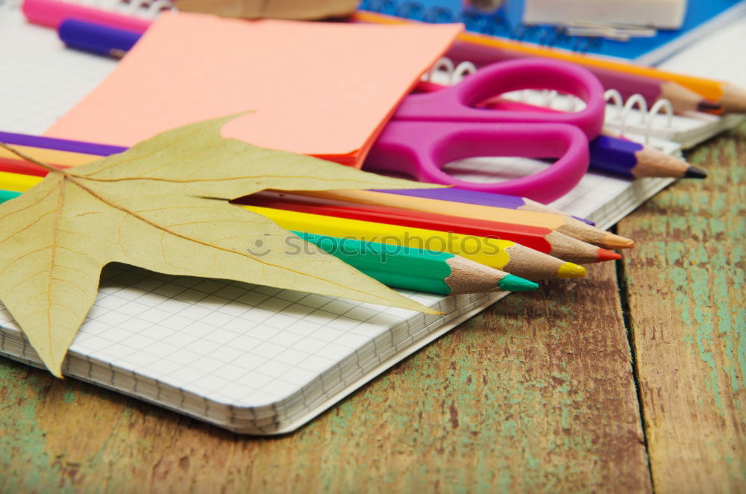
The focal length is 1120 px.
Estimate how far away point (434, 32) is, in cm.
35.9
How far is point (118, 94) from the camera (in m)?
0.342
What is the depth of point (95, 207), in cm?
26.4
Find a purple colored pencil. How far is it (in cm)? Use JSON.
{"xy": [483, 200], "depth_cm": 27.2}
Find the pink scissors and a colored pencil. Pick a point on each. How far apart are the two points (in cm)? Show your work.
Pink scissors: pixel (494, 130), depth: about 30.4 cm
Colored pencil: pixel (439, 224), depth: about 26.2 cm
Difference in the image plane: about 3.1 cm
Depth difference = 30.4 - 26.2 = 4.2 cm
Straight-line distance = sqrt(difference in the image plane^2 + depth difference^2) = sqrt(3.1^2 + 4.2^2) = 5.2 cm
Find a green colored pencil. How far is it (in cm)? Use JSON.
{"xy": [418, 267], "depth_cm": 25.3}
